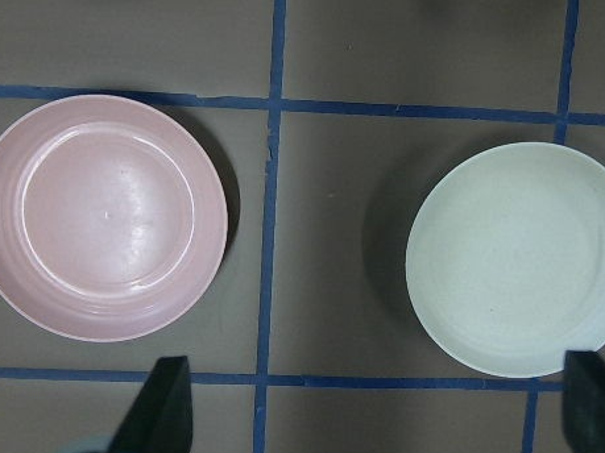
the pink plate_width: 20 centimetres
